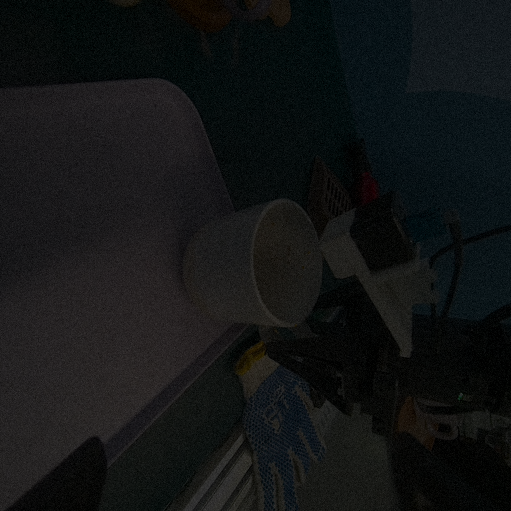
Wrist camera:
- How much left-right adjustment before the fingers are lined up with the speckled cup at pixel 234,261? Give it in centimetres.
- Left 0.8 centimetres
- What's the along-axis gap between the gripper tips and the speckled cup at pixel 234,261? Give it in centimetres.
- Roughly 12.2 centimetres
